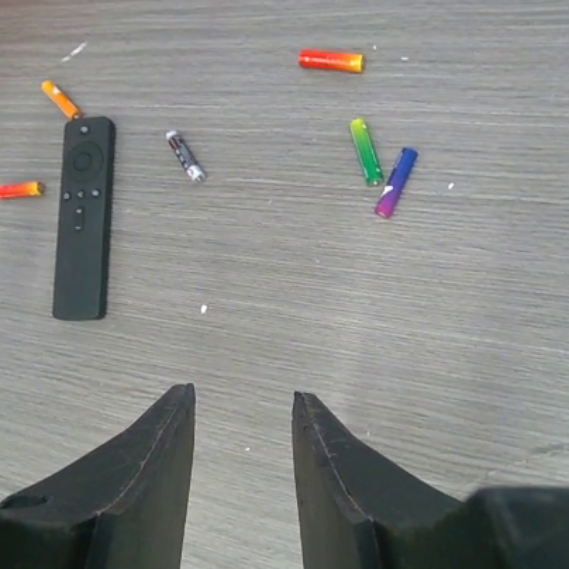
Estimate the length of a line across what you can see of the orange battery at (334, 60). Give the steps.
Real size ≈ 4.3 cm
Opposite edges: (298, 58), (363, 63)
Size in the image = √((363 − 298)² + (63 − 58)²) = 65 px
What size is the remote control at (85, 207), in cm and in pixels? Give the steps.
Real size ≈ 14.9 cm
Opposite edges: (78, 319), (91, 118)
Size in the image = √((91 − 78)² + (319 − 118)²) = 201 px
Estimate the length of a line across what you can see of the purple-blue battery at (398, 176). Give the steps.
Real size ≈ 4.5 cm
Opposite edges: (381, 216), (411, 148)
Size in the image = √((411 − 381)² + (216 − 148)²) = 74 px
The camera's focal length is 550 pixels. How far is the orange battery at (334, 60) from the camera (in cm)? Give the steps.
Distance = focal length × real size ÷ size in the image = 550 × 4.3 ÷ 65 = 36.4 cm
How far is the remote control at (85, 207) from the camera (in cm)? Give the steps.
Distance = focal length × real size ÷ size in the image = 550 × 14.9 ÷ 201 = 40.8 cm
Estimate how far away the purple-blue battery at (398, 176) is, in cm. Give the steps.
Distance = focal length × real size ÷ size in the image = 550 × 4.5 ÷ 74 = 33.4 cm
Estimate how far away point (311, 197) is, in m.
0.356
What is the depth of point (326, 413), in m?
0.124
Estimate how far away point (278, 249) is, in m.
0.359
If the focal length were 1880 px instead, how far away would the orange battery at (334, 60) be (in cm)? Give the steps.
Distance = focal length × real size ÷ size in the image = 1880 × 4.3 ÷ 65 = 124.4 cm
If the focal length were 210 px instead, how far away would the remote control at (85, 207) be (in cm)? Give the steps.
Distance = focal length × real size ÷ size in the image = 210 × 14.9 ÷ 201 = 15.6 cm
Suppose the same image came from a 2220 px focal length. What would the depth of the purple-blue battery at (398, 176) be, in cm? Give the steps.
Distance = focal length × real size ÷ size in the image = 2220 × 4.5 ÷ 74 = 135.0 cm
